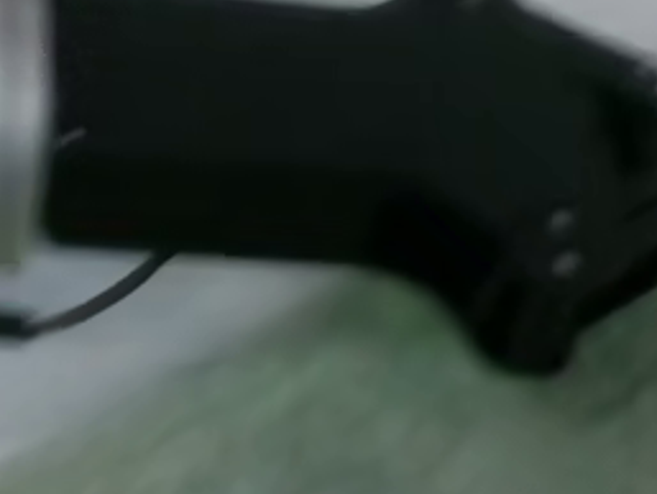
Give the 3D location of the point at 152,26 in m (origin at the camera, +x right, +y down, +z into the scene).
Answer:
(-0.027, -0.033, 0.240)

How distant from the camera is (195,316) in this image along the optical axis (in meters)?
0.308

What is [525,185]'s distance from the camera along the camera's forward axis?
25.0cm

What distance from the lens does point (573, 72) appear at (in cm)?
26.7

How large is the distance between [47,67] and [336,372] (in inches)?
3.78

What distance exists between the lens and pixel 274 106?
24.1 cm

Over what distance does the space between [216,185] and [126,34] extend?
1.03 inches

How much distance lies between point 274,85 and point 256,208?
0.063ft

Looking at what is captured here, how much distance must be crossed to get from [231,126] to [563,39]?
7.0 centimetres

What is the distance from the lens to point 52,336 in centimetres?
31.4

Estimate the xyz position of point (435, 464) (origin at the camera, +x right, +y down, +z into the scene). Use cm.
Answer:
(2.0, 4.1, 28.6)

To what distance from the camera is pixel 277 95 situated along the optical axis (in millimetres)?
242

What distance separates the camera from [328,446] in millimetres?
291

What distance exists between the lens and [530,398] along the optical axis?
0.290 meters

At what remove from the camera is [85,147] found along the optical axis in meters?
0.228

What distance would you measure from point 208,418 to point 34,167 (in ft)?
0.280

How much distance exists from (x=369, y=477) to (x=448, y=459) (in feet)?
0.050

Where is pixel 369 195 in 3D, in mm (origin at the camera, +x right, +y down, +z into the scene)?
(7, -8, 247)
